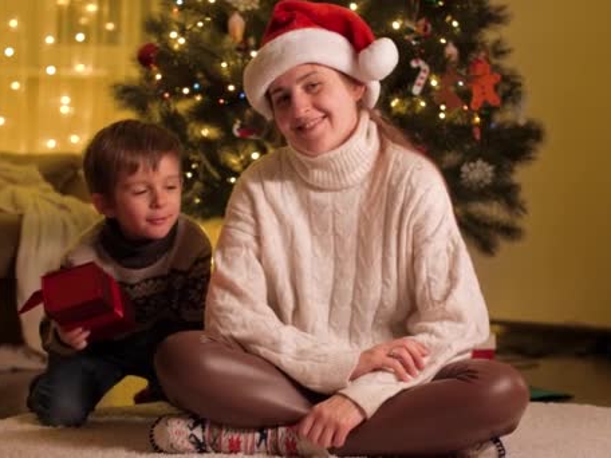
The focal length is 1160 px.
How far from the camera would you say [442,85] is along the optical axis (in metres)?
3.14

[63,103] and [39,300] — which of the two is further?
[63,103]

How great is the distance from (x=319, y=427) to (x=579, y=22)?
267cm

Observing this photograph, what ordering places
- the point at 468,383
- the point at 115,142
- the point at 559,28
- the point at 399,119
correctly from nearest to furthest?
the point at 468,383 < the point at 115,142 < the point at 399,119 < the point at 559,28

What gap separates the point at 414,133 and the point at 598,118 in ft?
3.66

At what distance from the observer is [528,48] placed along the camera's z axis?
160 inches

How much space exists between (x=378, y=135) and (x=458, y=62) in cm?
128

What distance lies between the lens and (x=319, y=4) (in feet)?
6.57

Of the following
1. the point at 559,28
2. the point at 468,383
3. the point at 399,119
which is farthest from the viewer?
the point at 559,28

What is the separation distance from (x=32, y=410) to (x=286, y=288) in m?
0.61

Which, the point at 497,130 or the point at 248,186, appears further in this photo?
the point at 497,130

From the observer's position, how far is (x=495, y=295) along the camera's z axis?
4148 millimetres

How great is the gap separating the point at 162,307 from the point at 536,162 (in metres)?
2.17

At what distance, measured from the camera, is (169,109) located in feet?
10.3

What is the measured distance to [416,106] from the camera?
310 centimetres

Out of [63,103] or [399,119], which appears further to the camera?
[63,103]

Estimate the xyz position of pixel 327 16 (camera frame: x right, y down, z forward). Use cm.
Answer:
(4, -35, 194)

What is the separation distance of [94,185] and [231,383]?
0.60 m

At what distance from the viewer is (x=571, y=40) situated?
3994mm

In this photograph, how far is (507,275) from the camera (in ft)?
13.5

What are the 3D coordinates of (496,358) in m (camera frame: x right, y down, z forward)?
(0.56, 0.38, 3.41)

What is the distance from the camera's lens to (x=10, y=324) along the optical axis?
3.11m

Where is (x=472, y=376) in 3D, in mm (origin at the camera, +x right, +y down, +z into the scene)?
(245, 217, 1716)
